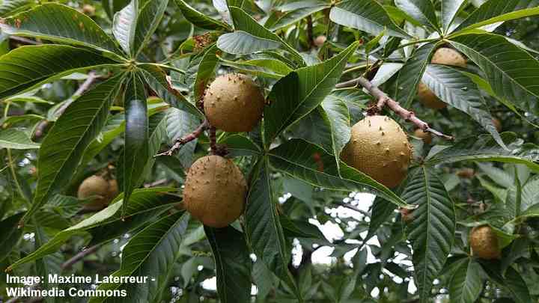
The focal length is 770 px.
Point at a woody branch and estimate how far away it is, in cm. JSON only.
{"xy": [391, 105], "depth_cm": 44.0}
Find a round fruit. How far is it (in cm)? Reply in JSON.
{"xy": [379, 150], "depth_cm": 43.4}
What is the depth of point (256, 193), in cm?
45.1
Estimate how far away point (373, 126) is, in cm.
43.8
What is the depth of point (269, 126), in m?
0.440
